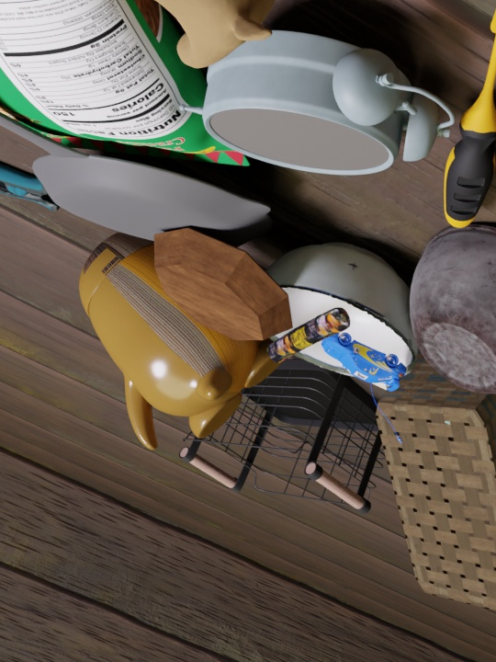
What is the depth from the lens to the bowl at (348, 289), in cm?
73.1
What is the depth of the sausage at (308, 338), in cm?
70.2
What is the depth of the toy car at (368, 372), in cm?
69.4
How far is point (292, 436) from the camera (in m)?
0.983
